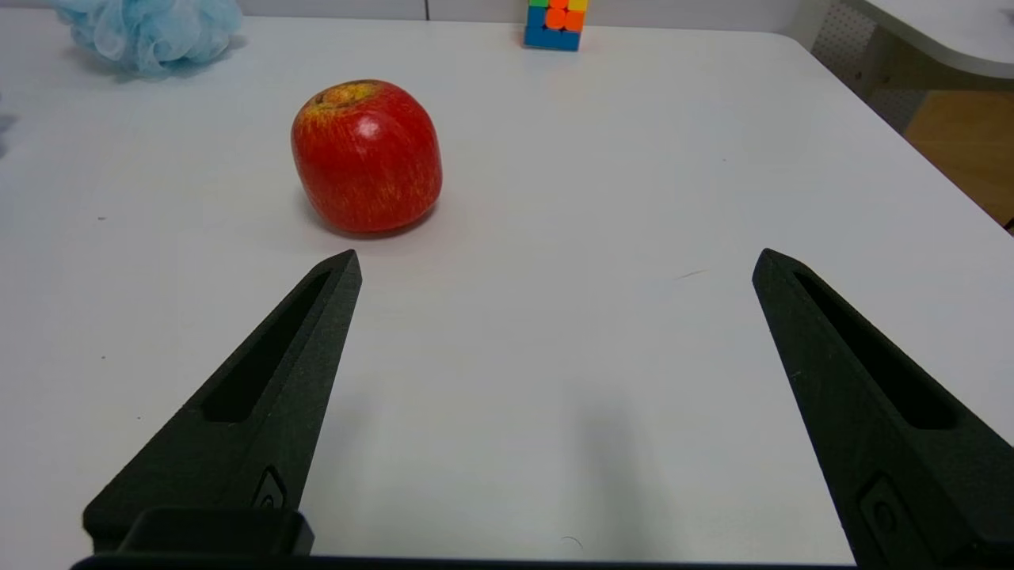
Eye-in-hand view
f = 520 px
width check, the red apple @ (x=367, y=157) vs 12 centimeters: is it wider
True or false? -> False
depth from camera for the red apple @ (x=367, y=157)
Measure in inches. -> 9.8 inches
